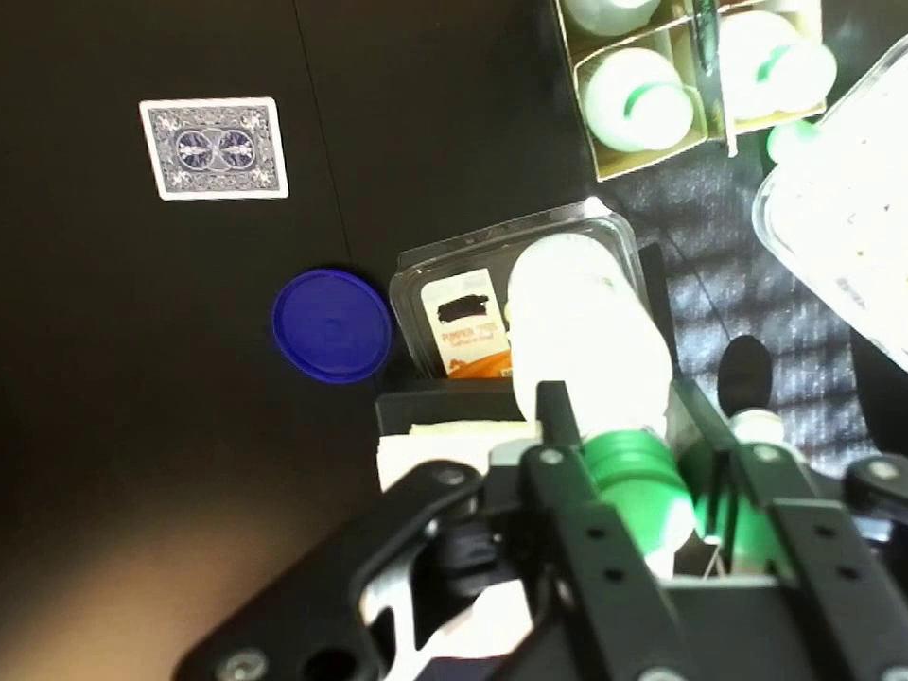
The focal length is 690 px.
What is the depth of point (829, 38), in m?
0.408
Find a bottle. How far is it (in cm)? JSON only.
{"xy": [637, 107], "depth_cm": 27.9}
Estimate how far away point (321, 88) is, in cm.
44.2
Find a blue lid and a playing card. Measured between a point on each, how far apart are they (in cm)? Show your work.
Blue lid: pixel (330, 310), depth ≈ 50.2 cm
Playing card: pixel (213, 135), depth ≈ 45.8 cm
Difference in the image plane ≈ 13.2 cm
Depth difference = 50.2 - 45.8 = 4.4 cm
Straight-line distance = √(difference in the image plane² + depth difference²) = √(13.2² + 4.4²) = 13.9 cm
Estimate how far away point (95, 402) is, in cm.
55.2
